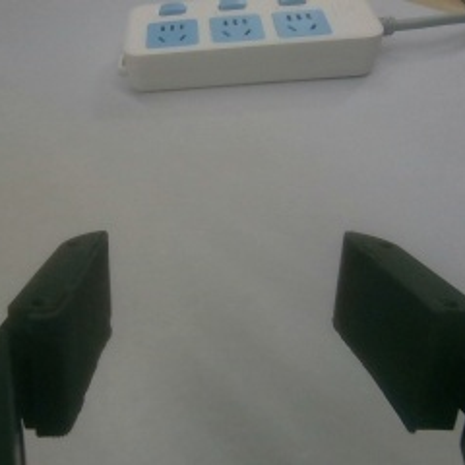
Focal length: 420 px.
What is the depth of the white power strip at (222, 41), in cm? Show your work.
Physical span ≈ 16.2 cm
Opposite edges: (125, 49), (382, 30)
Span in pixels = √((382 - 125)² + (49 - 30)²) = 258 px
Depth = focal length × physical span / span in pixels = 420 × 16.2 / 258 = 26.4 cm
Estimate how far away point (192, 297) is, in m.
0.193
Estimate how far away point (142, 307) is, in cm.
19.2
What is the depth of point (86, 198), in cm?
23.4
